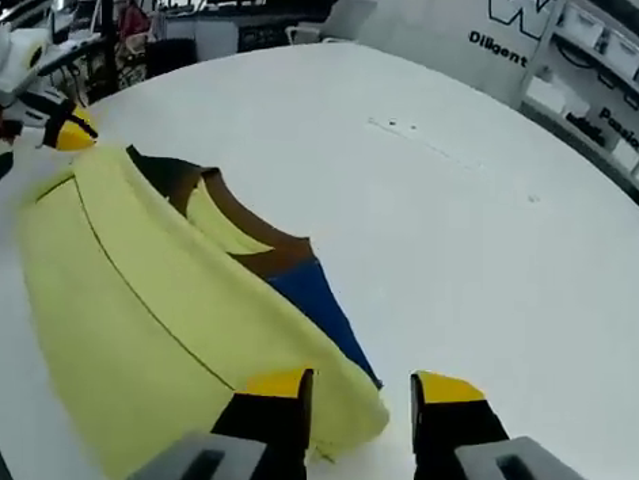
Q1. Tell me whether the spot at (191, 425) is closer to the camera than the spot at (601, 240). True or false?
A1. True

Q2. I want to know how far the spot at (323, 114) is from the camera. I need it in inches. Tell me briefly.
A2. Around 10.1 inches.

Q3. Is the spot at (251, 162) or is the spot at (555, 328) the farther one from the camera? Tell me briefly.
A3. The spot at (251, 162) is farther.

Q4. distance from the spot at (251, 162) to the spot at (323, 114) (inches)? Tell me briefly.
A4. Best guess: 3.7 inches.

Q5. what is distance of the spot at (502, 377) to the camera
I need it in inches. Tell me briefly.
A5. Depth: 4.7 inches.

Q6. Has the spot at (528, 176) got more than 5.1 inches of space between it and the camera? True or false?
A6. True

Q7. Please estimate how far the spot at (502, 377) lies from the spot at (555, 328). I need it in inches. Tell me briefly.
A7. ~2.3 inches

